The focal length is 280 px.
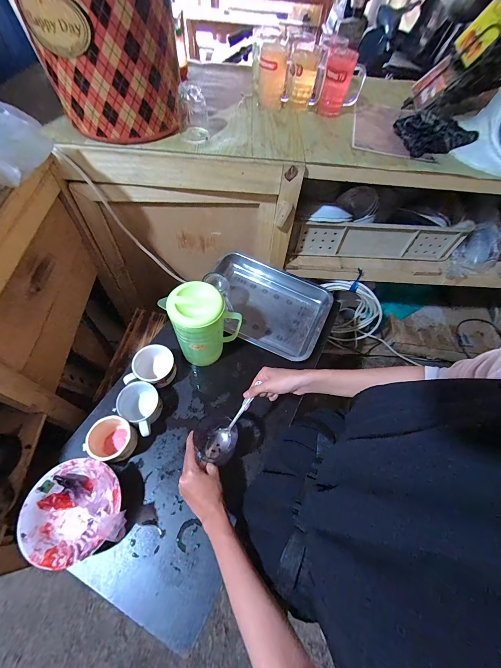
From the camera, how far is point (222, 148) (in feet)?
2.162

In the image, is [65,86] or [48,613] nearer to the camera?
[65,86]

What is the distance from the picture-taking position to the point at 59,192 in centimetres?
69.4

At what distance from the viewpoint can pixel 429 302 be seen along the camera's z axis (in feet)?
5.366

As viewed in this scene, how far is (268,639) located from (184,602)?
22.2cm

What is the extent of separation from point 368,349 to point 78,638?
1573 millimetres

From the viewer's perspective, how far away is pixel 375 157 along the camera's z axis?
0.720 meters

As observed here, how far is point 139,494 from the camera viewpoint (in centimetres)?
55.1

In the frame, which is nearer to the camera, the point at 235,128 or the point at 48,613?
the point at 235,128

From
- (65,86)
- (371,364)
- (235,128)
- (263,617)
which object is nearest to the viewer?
(263,617)

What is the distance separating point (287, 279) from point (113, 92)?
0.577 metres

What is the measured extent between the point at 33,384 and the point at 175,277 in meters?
0.496

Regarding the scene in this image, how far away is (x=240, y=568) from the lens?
395mm

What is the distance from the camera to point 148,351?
0.646 meters

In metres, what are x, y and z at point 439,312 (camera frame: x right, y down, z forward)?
(1.072, -0.126, 1.574)

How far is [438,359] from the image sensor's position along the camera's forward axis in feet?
4.962

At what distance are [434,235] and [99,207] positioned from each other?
1046 millimetres

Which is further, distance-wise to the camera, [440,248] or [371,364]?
[371,364]

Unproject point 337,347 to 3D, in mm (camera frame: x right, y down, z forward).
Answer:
(434, 62, 1389)

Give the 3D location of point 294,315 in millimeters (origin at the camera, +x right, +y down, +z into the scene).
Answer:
(124, -53, 795)

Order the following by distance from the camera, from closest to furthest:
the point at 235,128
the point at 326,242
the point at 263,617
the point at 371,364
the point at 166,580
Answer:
the point at 263,617
the point at 166,580
the point at 235,128
the point at 326,242
the point at 371,364

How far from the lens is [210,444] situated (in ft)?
1.679

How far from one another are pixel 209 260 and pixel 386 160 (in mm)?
571
